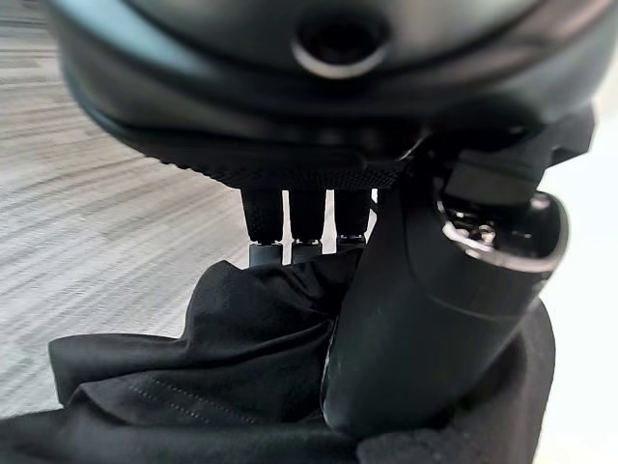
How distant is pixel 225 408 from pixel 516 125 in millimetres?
105

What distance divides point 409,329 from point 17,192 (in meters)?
0.766

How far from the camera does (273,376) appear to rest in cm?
9.1

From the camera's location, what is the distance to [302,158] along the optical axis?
71 mm

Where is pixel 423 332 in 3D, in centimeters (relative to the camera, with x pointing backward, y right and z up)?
(-7.0, 2.4, -2.1)

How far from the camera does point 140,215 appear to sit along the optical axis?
66.4 centimetres

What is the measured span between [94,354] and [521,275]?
0.483ft

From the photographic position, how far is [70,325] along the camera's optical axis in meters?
0.505

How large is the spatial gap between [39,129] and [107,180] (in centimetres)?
16.7

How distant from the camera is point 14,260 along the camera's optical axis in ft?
1.652

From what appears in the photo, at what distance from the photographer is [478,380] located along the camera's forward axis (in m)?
0.080

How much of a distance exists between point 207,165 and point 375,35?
0.050 m

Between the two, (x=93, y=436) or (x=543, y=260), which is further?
(x=93, y=436)

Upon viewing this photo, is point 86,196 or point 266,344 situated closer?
point 266,344

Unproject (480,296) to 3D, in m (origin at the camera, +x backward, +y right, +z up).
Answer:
(-0.063, 0.034, -0.011)

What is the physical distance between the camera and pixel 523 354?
0.086 meters

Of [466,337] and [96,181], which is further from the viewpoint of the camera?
[96,181]

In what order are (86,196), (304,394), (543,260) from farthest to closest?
(86,196)
(304,394)
(543,260)

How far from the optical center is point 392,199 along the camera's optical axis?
0.075 metres

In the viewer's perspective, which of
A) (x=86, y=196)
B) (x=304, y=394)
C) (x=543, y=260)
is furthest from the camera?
(x=86, y=196)

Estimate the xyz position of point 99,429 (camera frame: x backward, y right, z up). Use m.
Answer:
(-0.093, -0.071, -0.060)

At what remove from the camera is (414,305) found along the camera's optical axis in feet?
0.225

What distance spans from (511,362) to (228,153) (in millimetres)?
95
